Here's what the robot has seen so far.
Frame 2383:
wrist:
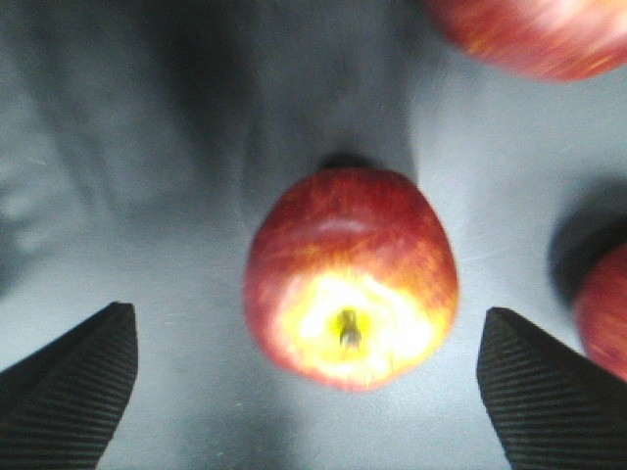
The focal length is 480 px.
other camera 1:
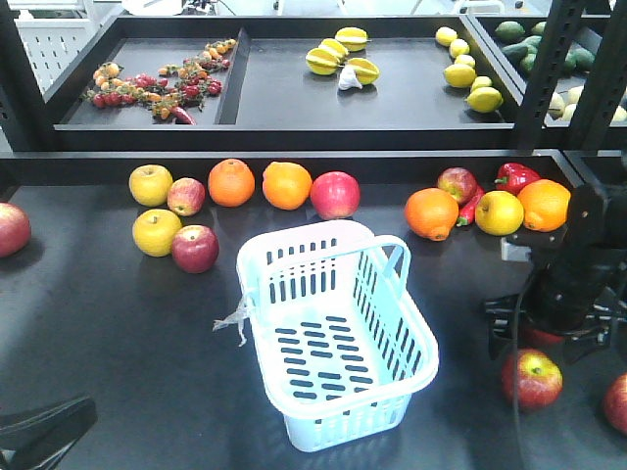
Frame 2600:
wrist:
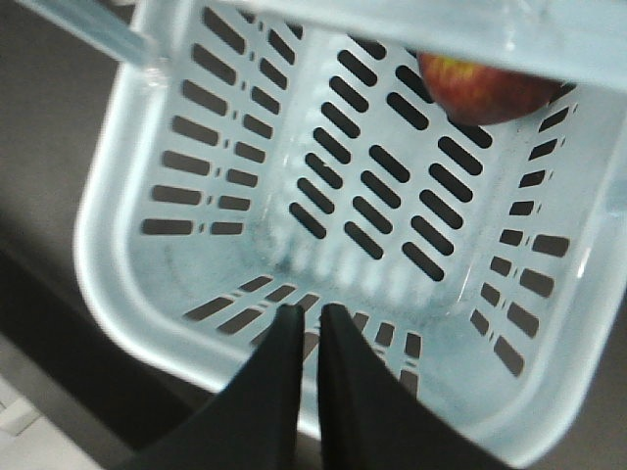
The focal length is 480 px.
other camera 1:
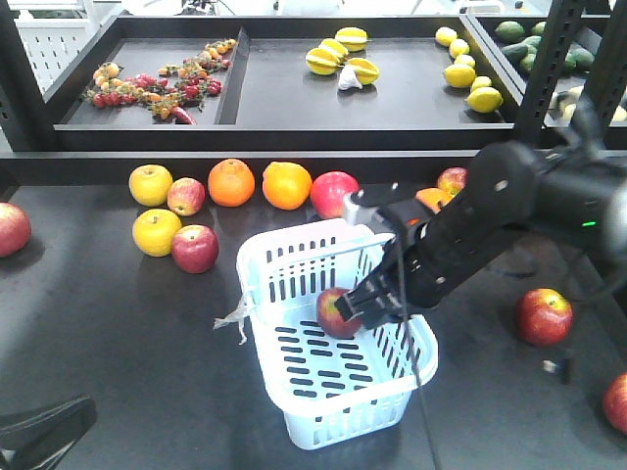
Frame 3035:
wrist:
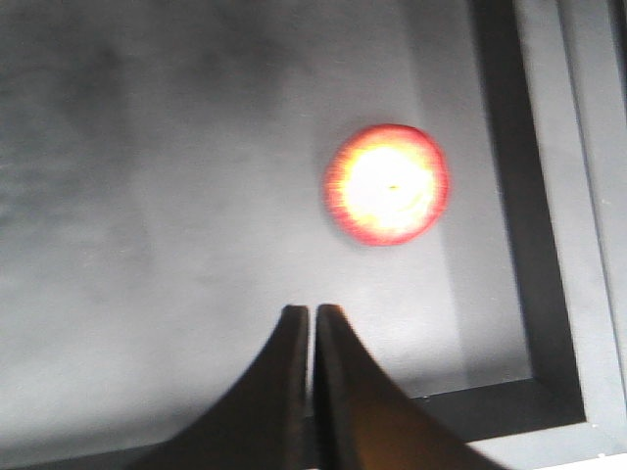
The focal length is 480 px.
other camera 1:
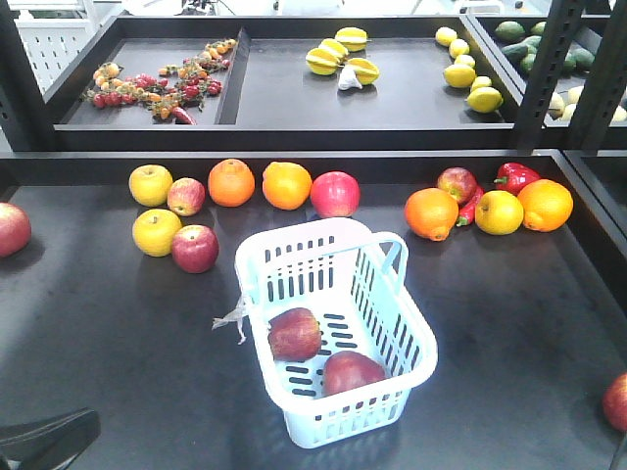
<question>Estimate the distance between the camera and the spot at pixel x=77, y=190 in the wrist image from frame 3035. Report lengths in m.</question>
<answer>about 0.361 meters</answer>
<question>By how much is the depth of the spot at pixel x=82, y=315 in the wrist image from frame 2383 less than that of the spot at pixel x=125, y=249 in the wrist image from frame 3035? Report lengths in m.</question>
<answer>0.111 meters</answer>
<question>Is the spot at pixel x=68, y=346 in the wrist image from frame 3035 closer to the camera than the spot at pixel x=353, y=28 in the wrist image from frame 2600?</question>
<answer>no</answer>
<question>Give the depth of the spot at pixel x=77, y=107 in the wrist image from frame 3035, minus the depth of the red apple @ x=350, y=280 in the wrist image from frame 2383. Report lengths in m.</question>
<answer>0.212 meters</answer>
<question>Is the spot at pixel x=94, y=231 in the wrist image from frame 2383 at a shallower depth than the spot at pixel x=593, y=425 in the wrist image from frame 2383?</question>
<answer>no</answer>
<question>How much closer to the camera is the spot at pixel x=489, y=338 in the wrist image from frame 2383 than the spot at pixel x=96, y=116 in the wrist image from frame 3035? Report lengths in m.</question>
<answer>0.239 meters</answer>
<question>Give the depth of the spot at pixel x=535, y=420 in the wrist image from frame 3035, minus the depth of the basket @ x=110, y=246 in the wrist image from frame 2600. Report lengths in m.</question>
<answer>0.096 meters</answer>
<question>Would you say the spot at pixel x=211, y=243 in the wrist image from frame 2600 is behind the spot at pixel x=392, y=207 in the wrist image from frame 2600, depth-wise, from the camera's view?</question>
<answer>no</answer>
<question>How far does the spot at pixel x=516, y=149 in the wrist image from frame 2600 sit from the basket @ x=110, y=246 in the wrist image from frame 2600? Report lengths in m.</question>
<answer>about 0.247 meters</answer>
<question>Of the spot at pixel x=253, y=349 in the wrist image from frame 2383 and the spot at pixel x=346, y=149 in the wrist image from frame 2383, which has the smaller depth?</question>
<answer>the spot at pixel x=346, y=149 in the wrist image from frame 2383</answer>
